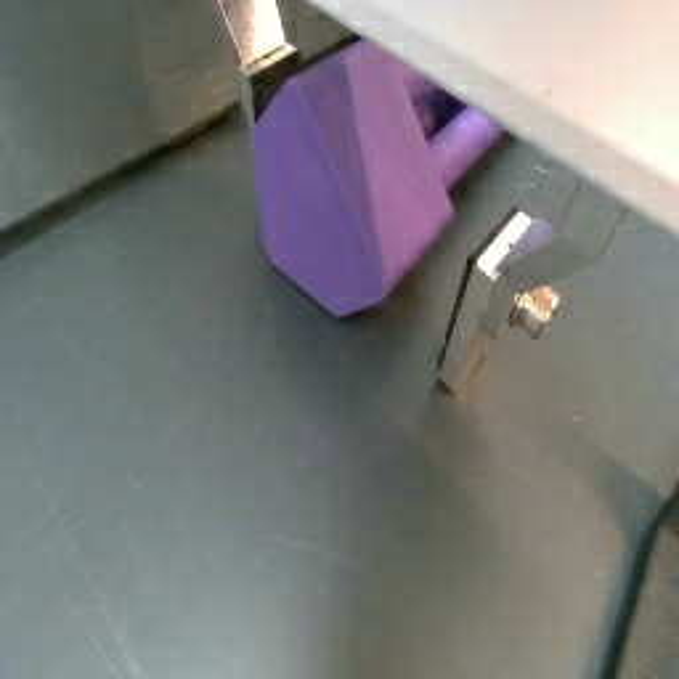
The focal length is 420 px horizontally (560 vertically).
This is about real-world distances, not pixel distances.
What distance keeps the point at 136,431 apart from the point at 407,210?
0.095 metres

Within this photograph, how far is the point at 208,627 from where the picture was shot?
9.5 cm

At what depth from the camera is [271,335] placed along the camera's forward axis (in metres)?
0.140

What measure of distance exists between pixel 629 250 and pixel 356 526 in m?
0.141

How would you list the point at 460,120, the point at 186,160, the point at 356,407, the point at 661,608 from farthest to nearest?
the point at 186,160
the point at 460,120
the point at 356,407
the point at 661,608

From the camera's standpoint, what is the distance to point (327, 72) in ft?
0.378

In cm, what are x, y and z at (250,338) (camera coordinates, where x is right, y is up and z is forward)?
(-2.7, 0.1, 13.9)

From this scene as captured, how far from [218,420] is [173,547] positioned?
29 mm

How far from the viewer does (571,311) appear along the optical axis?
5.78 inches

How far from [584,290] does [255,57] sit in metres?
0.133

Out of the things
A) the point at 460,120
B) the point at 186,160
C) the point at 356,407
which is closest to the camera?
the point at 356,407

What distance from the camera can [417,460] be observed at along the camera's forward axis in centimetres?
11.7

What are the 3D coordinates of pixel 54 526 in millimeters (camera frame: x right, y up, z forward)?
(-72, -36, 107)

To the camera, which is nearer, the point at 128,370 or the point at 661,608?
the point at 661,608

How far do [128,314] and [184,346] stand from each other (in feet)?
0.080

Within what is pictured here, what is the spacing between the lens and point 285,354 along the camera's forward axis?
5.34 inches

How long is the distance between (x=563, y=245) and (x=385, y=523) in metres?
0.066

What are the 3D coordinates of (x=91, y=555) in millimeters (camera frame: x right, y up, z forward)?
(-60, -40, 103)

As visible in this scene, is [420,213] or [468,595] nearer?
[468,595]

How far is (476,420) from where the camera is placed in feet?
0.406

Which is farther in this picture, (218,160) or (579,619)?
(218,160)

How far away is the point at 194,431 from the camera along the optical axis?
12.1 centimetres

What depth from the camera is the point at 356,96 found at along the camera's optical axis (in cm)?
12.0
